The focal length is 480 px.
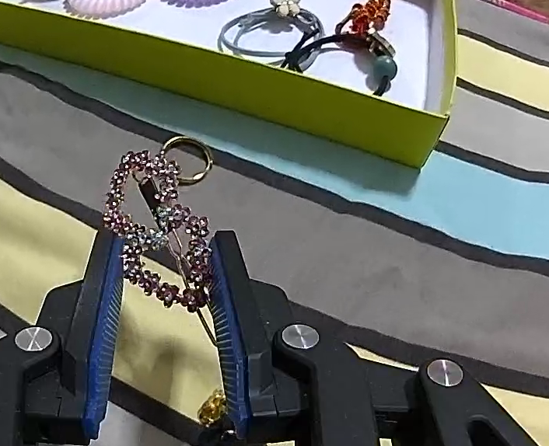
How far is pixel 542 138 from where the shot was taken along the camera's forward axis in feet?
0.74

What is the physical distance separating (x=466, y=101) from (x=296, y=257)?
13.4 centimetres

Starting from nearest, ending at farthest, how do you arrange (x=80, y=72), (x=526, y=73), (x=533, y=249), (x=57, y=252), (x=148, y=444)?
(x=148, y=444)
(x=57, y=252)
(x=533, y=249)
(x=80, y=72)
(x=526, y=73)

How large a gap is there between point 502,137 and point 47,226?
0.21 meters

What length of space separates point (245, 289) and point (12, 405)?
52mm

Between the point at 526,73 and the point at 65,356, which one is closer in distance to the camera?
the point at 65,356

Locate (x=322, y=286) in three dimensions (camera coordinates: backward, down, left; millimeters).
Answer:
(-171, 23, -18)

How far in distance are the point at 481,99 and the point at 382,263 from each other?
0.12m

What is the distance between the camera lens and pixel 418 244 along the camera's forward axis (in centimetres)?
18.5

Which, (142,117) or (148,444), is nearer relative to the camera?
(148,444)

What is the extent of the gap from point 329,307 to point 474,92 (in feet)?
0.49

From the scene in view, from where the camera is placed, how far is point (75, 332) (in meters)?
0.08

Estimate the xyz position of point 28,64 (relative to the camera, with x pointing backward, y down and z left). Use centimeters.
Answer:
(-20.9, -7.8, 12.3)

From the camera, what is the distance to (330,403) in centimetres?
7.2

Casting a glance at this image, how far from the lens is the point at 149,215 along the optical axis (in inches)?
5.30

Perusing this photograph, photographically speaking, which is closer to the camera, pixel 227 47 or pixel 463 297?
pixel 463 297

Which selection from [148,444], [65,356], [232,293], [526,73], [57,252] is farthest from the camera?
[526,73]

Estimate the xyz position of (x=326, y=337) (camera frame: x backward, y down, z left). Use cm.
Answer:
(-8.8, 2.2, -1.0)

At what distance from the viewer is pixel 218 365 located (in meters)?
0.15

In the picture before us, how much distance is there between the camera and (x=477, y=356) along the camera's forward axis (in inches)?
6.34

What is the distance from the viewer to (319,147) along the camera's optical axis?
205mm

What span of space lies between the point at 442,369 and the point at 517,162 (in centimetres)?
17.0

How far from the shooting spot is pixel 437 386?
7.6cm
